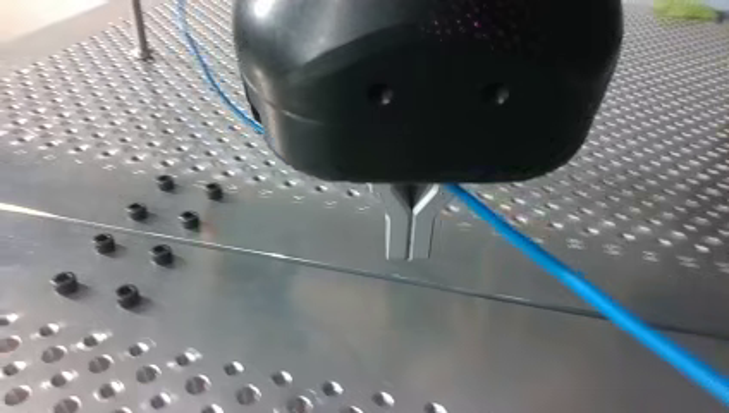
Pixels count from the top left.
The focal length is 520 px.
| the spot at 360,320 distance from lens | 9.2 inches |
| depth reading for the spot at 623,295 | 10.2 inches |
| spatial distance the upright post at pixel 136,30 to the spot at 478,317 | 15.8 inches |
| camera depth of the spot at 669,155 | 15.3 inches |
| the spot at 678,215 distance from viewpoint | 12.7 inches |
